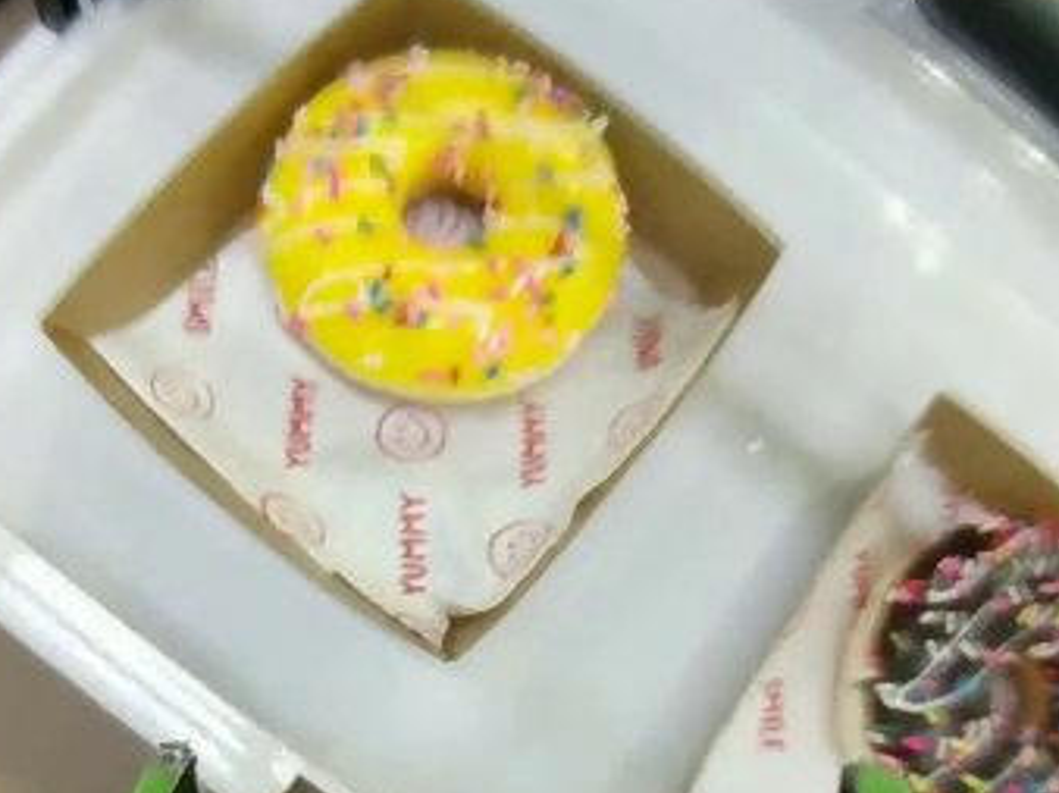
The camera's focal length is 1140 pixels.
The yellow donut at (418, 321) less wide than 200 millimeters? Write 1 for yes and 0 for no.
1

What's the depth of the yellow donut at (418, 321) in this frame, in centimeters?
The camera sees the yellow donut at (418, 321) at a depth of 26.8 centimeters.

